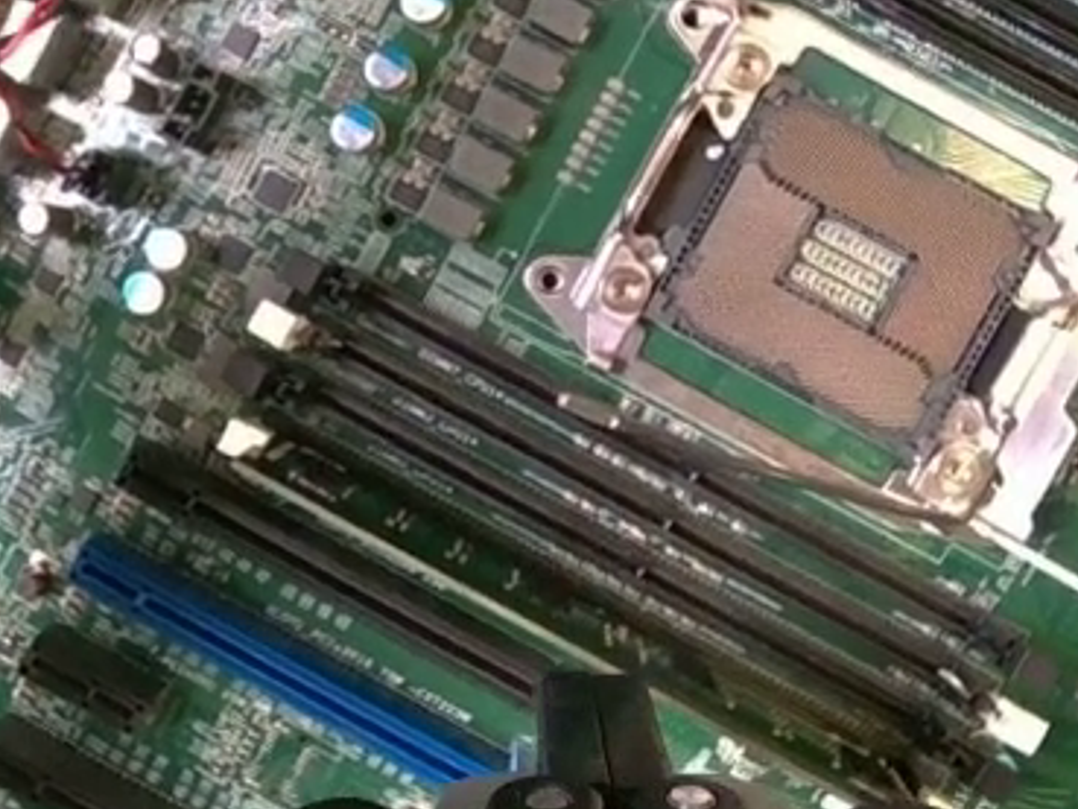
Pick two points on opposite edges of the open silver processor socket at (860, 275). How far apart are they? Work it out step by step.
Physical size ≈ 8.8 cm
Opposite edges: (647, 159), (1077, 395)
Size in the image = √((1077 − 647)² + (395 − 159)²) = 491 px
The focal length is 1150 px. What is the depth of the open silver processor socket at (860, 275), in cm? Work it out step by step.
Depth = focal length × physical size ÷ size in the image = 1150 × 8.8 ÷ 491 = 20.6 cm
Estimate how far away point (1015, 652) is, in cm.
19.9
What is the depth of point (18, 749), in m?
0.22
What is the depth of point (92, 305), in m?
0.22
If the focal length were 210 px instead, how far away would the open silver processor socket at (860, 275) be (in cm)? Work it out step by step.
Depth = focal length × physical size ÷ size in the image = 210 × 8.8 ÷ 491 = 3.8 cm
